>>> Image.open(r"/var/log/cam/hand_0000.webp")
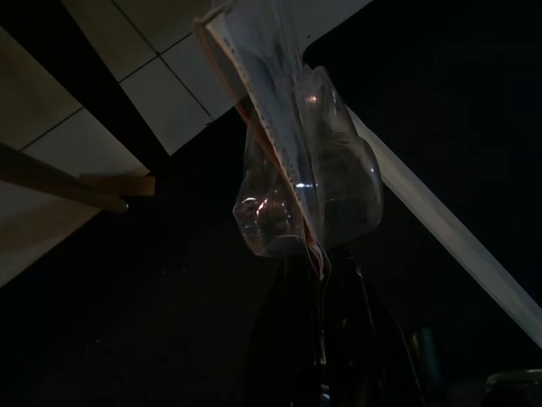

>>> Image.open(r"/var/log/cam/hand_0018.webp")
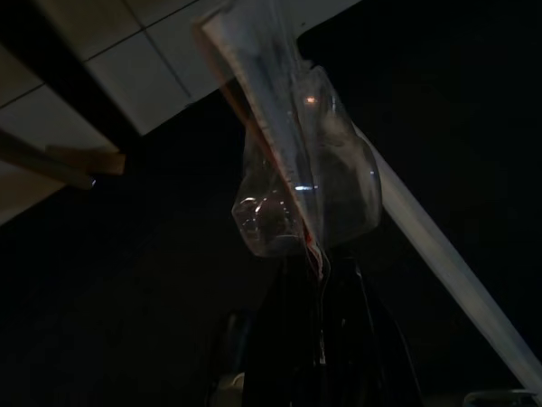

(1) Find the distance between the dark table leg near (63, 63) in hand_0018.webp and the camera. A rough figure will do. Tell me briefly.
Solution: Close to 403 mm.
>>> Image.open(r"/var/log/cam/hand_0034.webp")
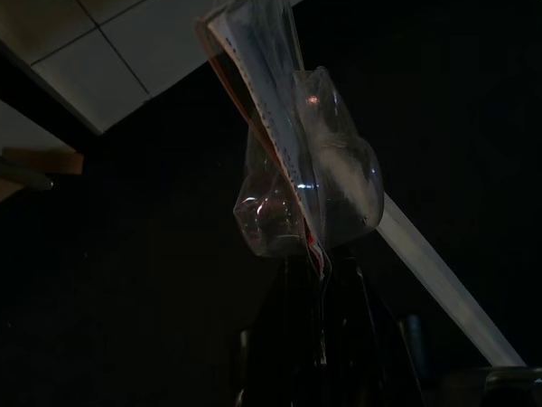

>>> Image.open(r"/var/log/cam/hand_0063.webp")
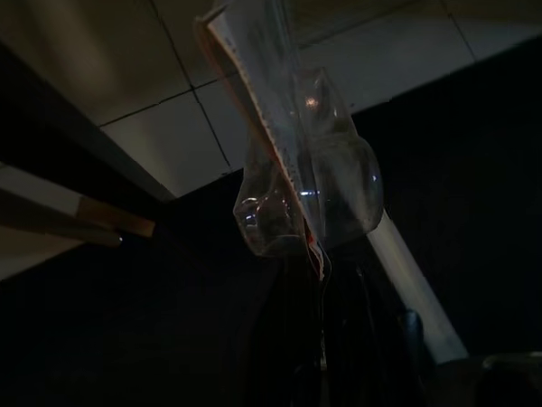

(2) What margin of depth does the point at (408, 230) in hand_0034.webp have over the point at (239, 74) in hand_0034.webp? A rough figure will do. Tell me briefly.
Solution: Roughly 630 mm farther from the camera.
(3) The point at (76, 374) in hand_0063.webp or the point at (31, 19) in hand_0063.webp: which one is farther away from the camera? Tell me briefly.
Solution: The point at (31, 19) in hand_0063.webp.
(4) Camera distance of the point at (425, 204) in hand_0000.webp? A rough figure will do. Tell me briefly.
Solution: Approximately 738 mm.
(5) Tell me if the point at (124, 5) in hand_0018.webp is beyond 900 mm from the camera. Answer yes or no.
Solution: no
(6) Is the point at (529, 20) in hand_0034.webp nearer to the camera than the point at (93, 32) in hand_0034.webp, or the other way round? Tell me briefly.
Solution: The point at (93, 32) in hand_0034.webp is in front.
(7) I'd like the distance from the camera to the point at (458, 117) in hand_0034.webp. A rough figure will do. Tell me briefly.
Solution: The point at (458, 117) in hand_0034.webp sits about 780 mm away.
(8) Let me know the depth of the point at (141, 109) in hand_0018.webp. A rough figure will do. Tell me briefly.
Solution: The point at (141, 109) in hand_0018.webp sits about 686 mm away.
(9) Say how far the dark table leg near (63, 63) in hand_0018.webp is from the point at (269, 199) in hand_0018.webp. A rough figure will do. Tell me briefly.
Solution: Roughly 406 mm.
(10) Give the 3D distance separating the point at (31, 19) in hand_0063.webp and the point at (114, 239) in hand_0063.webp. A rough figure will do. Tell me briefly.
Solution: ~532 mm
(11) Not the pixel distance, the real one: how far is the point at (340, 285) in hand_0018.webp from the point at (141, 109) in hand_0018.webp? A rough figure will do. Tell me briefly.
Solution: That's roughly 685 mm.
